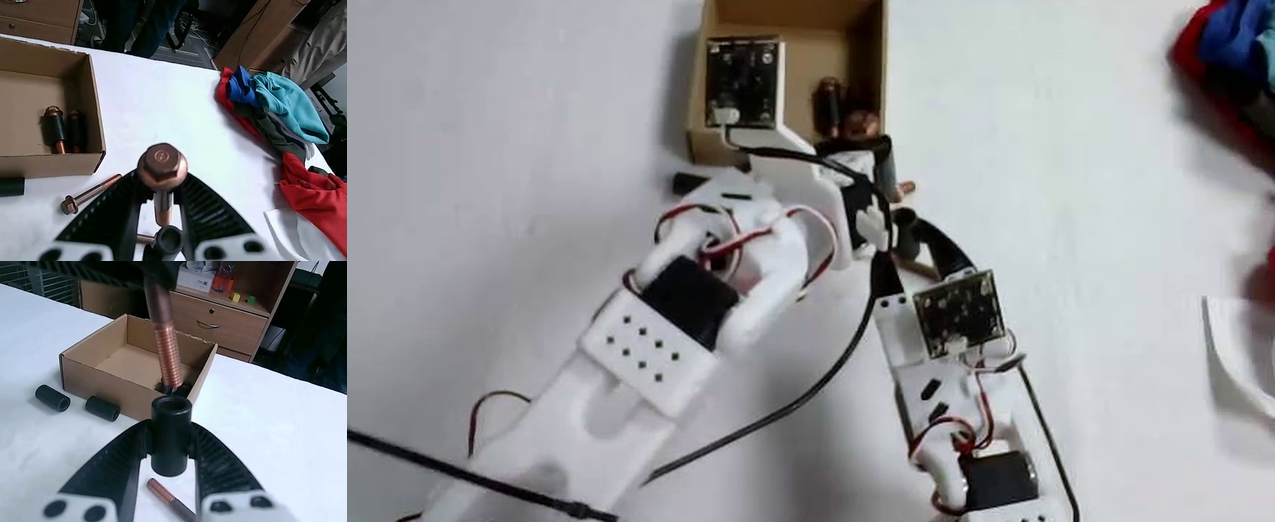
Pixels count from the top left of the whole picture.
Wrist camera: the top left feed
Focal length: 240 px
- the copper bolt seen at x=162, y=165 z distance from camera: 113 millimeters
- closest between the white table seen at x=163, y=92 and the loose bolt seen at x=89, y=194: The loose bolt
- the cardboard box seen at x=43, y=160 range from camera: 240 millimeters
- farther object (the spot at x=32, y=171 | the spot at x=68, y=149): The spot at x=68, y=149
- the loose bolt seen at x=89, y=194 to the cardboard box seen at x=43, y=160 straight line: 61 millimeters
